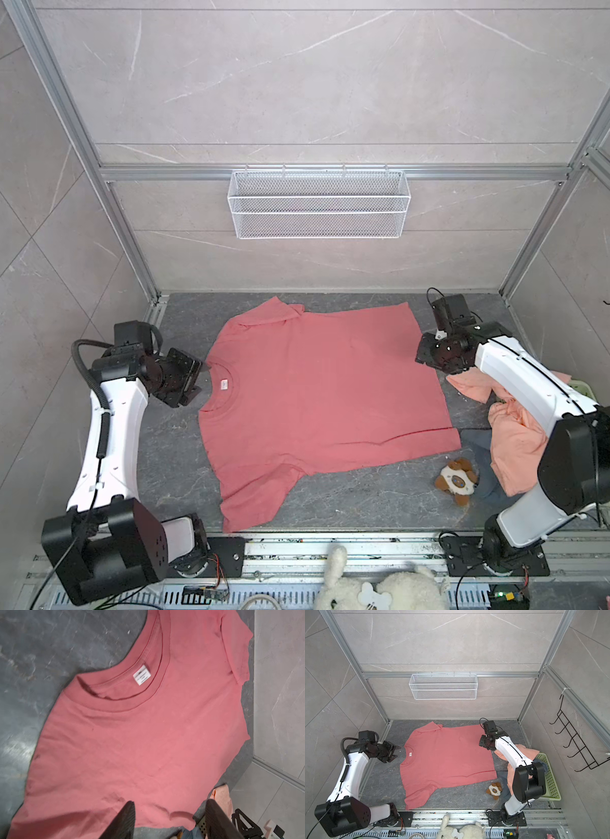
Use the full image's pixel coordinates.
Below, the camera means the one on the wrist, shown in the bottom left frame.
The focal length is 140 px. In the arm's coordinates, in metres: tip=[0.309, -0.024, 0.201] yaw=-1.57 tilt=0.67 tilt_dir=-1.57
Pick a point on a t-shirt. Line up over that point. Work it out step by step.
T-shirt: at (135, 740)
Spot straight below the gripper: (96, 719)
Offset right in the picture ~ 0.061 m
Offset up in the picture ~ -0.060 m
Picture right, in the arm's axes = (cos(yaw), sin(yaw)) = (cos(-1.57), sin(-1.57)) = (0.001, -1.000)
Picture up, in the arm's axes = (-sin(yaw), cos(yaw)) = (1.000, 0.001)
Move = offset right * picture right + offset up * picture up = 0.061 * (0.001, -1.000) + (-0.060) * (1.000, 0.001) = (-0.060, -0.061) m
Goal = tip + move = (0.309, -0.024) + (-0.060, -0.061) = (0.249, -0.085) m
Distance to move = sqrt((-0.060)**2 + (-0.061)**2) = 0.086 m
Lined up before moving (within 0.02 m)? 0.086 >= 0.02, so no
